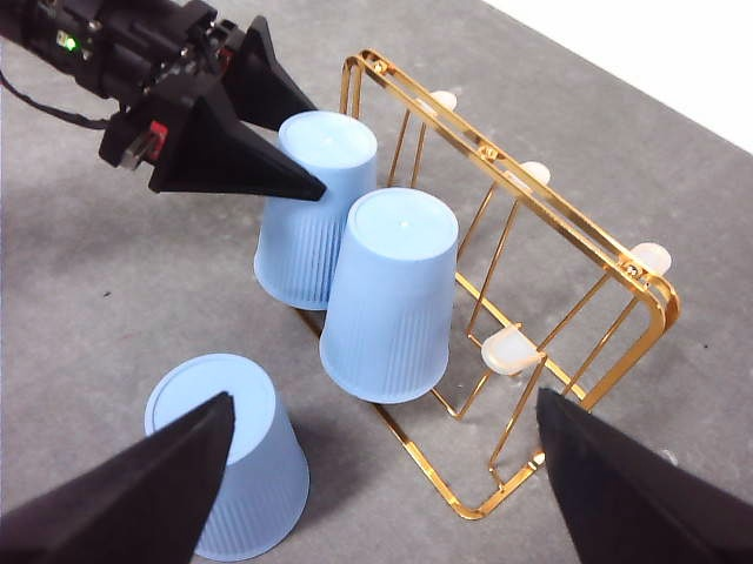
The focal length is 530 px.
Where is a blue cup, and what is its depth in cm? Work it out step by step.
Pixel: (385, 337)
Opposite edges: (379, 402), (398, 188)
Size in pixels = sqrt((398 - 379)^2 + (402 - 188)^2) = 215 px
Actual size ≈ 12.6 cm
Distance from the camera = focal length * actual size / size in pixels = 530 * 12.6 / 215 = 31.1 cm
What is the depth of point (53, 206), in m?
0.441
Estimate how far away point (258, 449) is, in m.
0.233
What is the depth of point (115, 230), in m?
0.433
